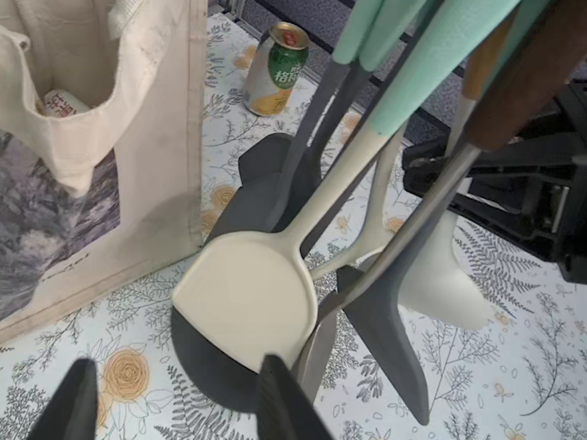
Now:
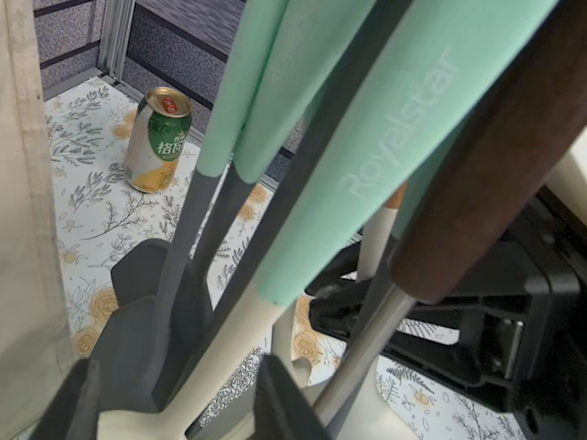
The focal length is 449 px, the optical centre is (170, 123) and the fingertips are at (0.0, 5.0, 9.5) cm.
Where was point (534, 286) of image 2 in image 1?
[580, 159]
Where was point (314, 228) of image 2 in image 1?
[412, 81]
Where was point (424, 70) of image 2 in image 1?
out of view
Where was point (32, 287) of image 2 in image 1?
[179, 162]
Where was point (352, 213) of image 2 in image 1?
[436, 70]
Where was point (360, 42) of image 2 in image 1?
out of view
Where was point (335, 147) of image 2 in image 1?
[430, 29]
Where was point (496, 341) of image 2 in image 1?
[548, 205]
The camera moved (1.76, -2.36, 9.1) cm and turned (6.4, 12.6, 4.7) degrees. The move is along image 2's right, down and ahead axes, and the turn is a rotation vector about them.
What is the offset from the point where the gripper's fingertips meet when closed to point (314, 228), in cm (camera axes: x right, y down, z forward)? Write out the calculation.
Same point in image 1: (412, 81)
Lens distortion: small, but non-square pixels can throw off triangulation
Estimated depth ≈ 10.7 cm
Right of the camera = (x - centre x) * depth / focal length = (314 - 170) * 10.7 / 449 = 3.4 cm
Down from the camera = (y - centre y) * depth / focal length = (228 - 123) * 10.7 / 449 = 2.5 cm
From the fingertips = (right, down, depth) - fingertips = (3.4, 2.5, 10.7) - (0.0, 5.0, 9.5) = (3.4, -2.5, 1.2) cm
Between the fingers? no
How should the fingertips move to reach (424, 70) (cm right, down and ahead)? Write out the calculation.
Same point in image 1: out of view, so can't triangulate
Estimated depth ≈ 8.1 cm
Right of the camera = (x - centre x) * depth / focal length = (424 - 170) * 8.1 / 449 = 4.6 cm
Down from the camera = (y - centre y) * depth / focal length = (70 - 123) * 8.1 / 449 = -1.0 cm
From the fingertips = (right, down, depth) - fingertips = (4.6, -1.0, 8.1) - (0.0, 5.0, 9.5) = (4.6, -6.0, -1.4) cm
Between the fingers? no
